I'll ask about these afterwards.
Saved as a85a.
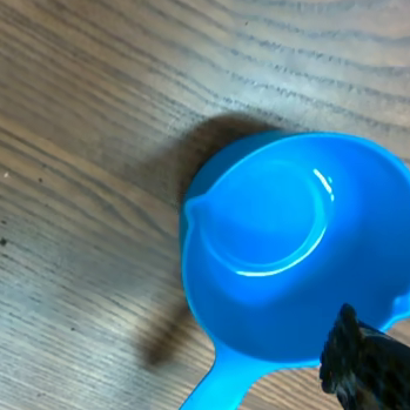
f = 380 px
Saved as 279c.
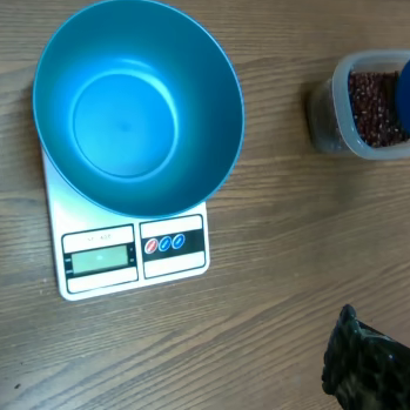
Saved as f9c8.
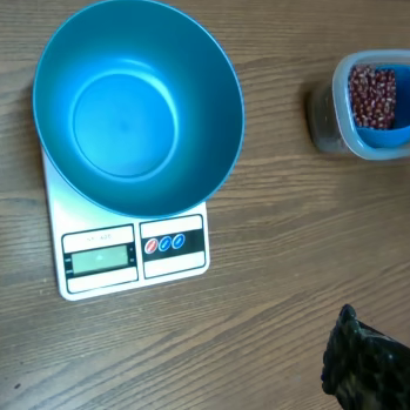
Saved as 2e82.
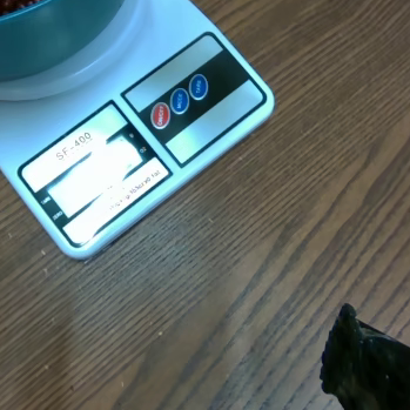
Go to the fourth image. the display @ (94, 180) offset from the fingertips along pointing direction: 4.8 inches.
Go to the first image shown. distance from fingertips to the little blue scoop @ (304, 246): 4.3 inches.
